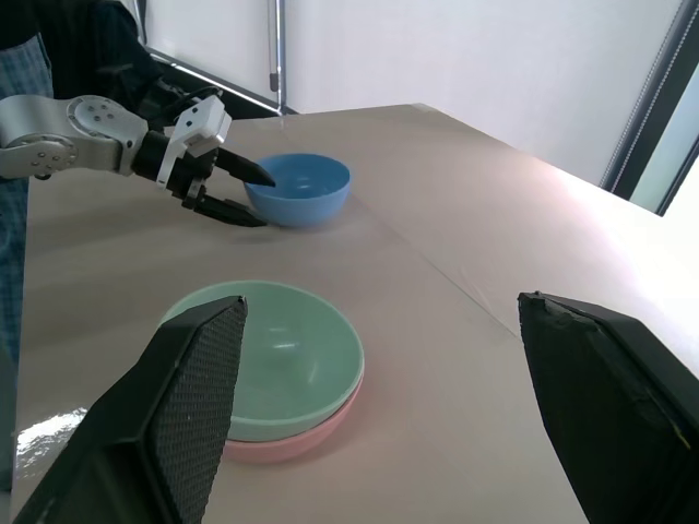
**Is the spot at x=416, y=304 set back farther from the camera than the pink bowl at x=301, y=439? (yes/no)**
yes

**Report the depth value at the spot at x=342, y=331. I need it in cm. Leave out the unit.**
33.1

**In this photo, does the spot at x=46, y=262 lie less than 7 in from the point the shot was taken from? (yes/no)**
no

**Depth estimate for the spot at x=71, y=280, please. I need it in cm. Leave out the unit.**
39.7

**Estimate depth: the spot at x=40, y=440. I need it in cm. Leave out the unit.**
28.1

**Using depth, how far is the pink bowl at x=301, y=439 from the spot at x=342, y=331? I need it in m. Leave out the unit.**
0.090

